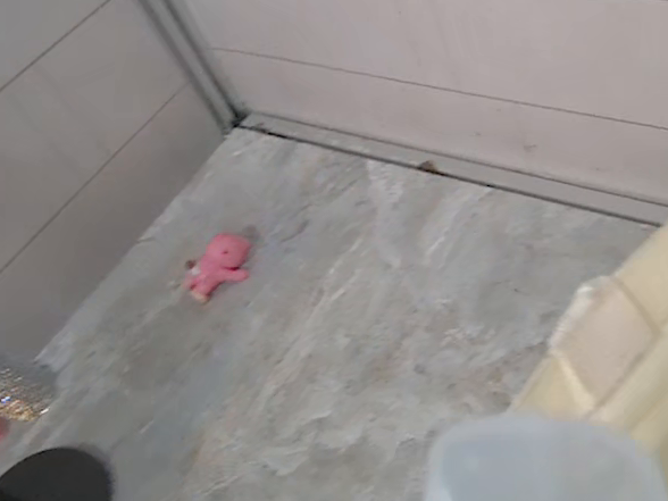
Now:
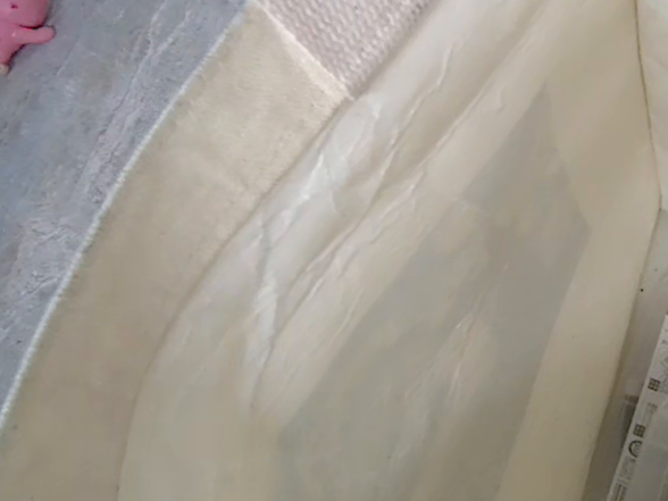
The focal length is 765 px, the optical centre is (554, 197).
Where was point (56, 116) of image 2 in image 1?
[240, 342]
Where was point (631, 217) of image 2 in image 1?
out of view
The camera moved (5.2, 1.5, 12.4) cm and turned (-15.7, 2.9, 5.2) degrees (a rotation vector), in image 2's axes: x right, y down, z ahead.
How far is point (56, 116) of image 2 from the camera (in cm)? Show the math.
In image 1: (240, 342)
Lens distortion: small, but non-square pixels can throw off triangulation
Depth ≈ 56.5 cm
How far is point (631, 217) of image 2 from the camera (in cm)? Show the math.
In image 1: out of view, so can't triangulate
Depth ≈ 39.3 cm
